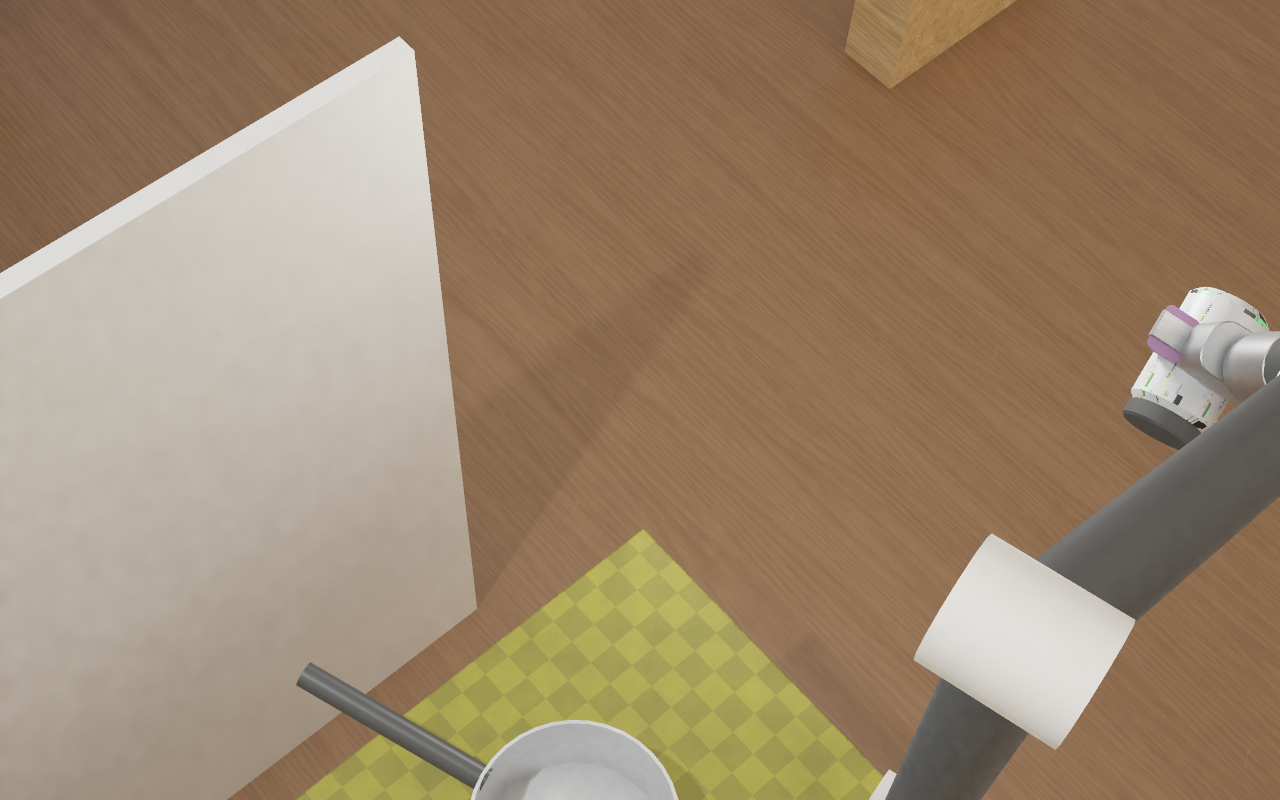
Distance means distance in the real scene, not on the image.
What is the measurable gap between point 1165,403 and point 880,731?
3.550 feet

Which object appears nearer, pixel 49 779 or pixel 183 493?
pixel 183 493

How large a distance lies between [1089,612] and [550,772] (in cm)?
76.1

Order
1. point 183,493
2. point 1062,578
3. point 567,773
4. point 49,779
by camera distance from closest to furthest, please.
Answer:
point 1062,578, point 567,773, point 183,493, point 49,779

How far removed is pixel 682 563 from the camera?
2.385m

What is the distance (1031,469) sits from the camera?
248.4cm

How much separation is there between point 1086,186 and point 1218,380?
5.307 feet

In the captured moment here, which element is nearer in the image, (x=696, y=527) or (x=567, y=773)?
(x=567, y=773)

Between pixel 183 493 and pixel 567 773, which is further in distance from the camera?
pixel 183 493

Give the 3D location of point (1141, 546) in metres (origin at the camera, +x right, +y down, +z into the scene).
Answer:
(0.250, 0.073, 0.841)

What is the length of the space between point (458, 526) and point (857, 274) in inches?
34.25

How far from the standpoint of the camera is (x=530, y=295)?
261.0 centimetres

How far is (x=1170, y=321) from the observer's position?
4.081ft

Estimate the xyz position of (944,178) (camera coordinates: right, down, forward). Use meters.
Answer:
(0.499, -0.363, 2.759)

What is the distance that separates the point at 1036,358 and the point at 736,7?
2.750 ft

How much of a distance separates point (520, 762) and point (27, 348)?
519mm

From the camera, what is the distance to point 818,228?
269.7 cm

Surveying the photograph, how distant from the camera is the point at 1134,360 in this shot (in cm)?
259.0

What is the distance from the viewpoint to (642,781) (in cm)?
142.6

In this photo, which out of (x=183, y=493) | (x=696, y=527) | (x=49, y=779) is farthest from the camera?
(x=696, y=527)

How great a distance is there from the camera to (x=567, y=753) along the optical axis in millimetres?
1435

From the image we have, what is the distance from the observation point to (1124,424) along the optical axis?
8.300 feet

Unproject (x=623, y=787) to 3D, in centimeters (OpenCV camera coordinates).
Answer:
(-1.4, 33.2, 144.6)
